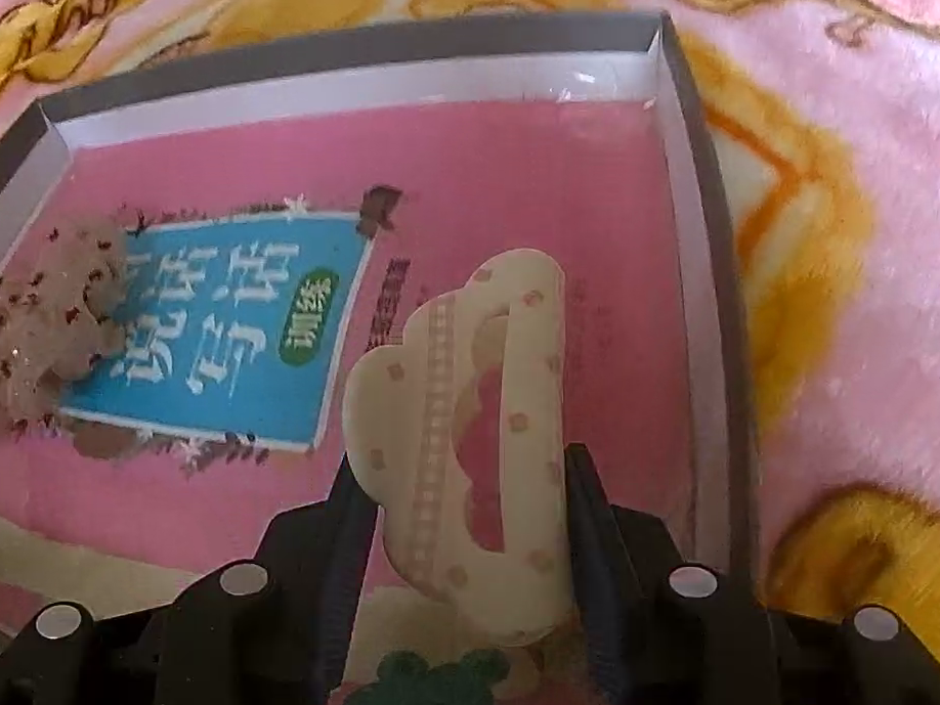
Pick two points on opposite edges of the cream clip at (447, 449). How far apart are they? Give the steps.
True size: about 4.0 cm
Edges: (346, 452), (564, 447)
Size in the image = sqrt((564 - 346)^2 + (452 - 447)^2) = 218 px
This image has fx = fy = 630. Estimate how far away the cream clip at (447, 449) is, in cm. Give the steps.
Distance from the camera = focal length * true size / size in the image = 630 * 4.0 / 218 = 11.6 cm
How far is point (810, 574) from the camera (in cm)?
11.9
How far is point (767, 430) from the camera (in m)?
0.14
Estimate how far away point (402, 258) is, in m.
0.19
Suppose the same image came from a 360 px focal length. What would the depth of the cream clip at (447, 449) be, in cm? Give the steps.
Distance from the camera = focal length * true size / size in the image = 360 * 4.0 / 218 = 6.6 cm
